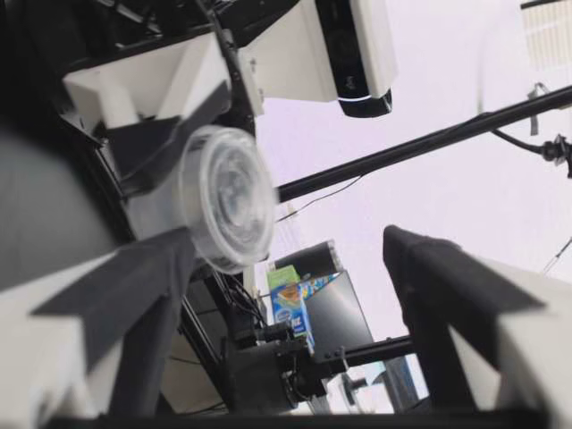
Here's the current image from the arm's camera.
Along the camera's viewing axis, the spot at (290, 194) is 80.1 centimeters out.
Along the camera's viewing axis, the spot at (25, 226) is 43.4 centimeters out.
The photo places the spot at (36, 116) at a depth of 51.1 centimeters.
Along the camera's viewing axis, the spot at (57, 241) is 47.2 centimeters out.
Along the camera's viewing axis, the spot at (232, 292) is 90.5 centimeters out.
Relative to the camera, the spot at (9, 71) sits at a depth of 48.8 centimeters.
From where the picture was taken, the spot at (17, 253) is about 41.2 centimeters away.
